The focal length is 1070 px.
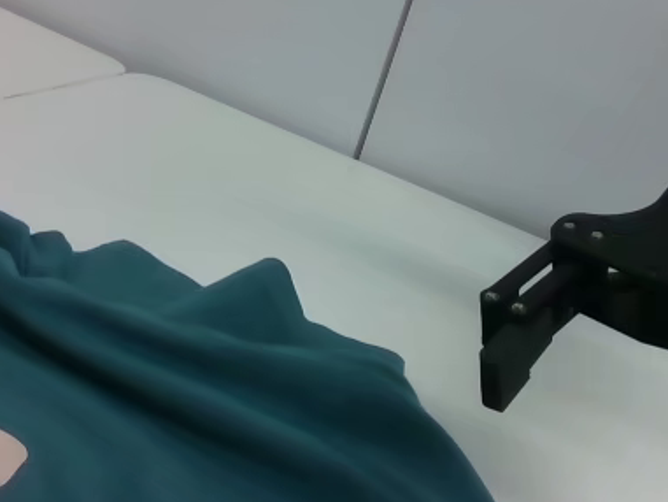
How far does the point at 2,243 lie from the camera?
454 mm

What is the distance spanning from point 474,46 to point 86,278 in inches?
15.35

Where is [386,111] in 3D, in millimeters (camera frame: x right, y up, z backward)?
(39, 104, -796)

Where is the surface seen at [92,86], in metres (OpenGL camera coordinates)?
(-0.171, 0.116, -0.757)

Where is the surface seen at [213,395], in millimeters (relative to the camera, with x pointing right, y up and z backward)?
(-46, -55, -406)

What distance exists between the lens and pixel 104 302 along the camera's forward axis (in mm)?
412

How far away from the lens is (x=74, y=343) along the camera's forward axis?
40.4cm

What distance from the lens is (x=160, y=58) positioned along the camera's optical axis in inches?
33.15

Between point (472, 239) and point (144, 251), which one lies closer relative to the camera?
point (144, 251)

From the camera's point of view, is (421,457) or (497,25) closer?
(421,457)

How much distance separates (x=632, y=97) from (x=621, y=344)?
7.59 inches

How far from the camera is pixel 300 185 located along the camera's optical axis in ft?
2.342

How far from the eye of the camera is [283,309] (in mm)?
484

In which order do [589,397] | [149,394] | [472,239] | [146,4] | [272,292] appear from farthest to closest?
[146,4]
[472,239]
[589,397]
[272,292]
[149,394]

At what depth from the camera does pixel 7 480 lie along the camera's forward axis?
33.9 cm

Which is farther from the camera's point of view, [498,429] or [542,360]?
[542,360]

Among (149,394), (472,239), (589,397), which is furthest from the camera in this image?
(472,239)

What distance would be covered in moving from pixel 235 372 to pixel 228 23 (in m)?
0.459

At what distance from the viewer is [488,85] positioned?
767 millimetres

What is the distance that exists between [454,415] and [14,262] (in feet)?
0.675

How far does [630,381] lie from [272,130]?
0.342 metres

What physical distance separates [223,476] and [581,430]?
208 mm

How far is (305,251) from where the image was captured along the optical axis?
60.9 centimetres
